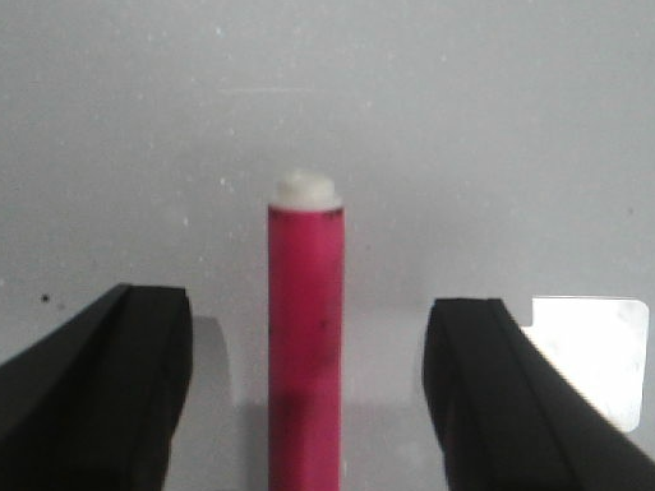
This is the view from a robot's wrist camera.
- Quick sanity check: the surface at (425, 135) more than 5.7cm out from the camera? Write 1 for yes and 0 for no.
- 1
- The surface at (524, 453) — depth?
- 7.9cm.
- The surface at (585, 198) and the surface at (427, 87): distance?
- 4.4cm.
